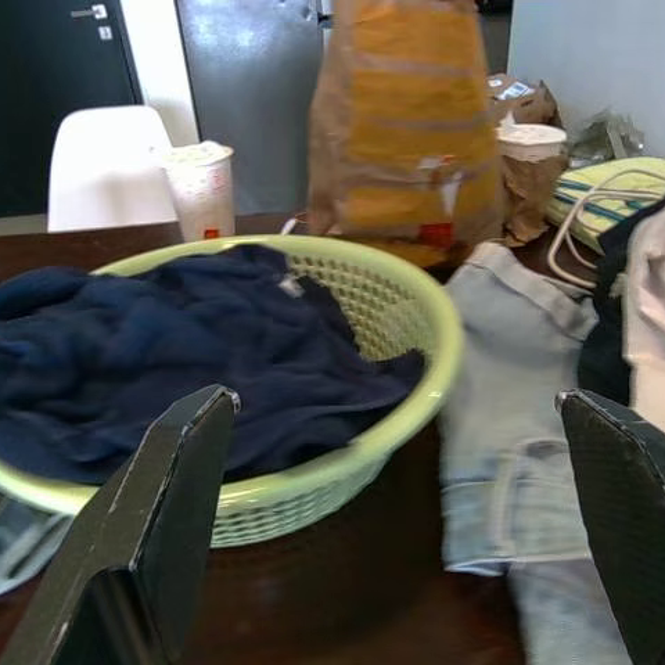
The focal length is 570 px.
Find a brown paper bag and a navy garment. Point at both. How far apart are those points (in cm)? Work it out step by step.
Brown paper bag: pixel (403, 144), depth ~ 52.8 cm
Navy garment: pixel (76, 359), depth ~ 35.3 cm
Gap across the image ~ 28.5 cm
Depth gap = 52.8 - 35.3 = 17.5 cm
Total distance = sqrt(gap across the image**2 + depth gap**2) = sqrt(28.5**2 + 17.5**2) = 33.4 cm
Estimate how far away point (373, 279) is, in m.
0.480
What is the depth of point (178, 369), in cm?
35.8
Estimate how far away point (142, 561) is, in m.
0.067
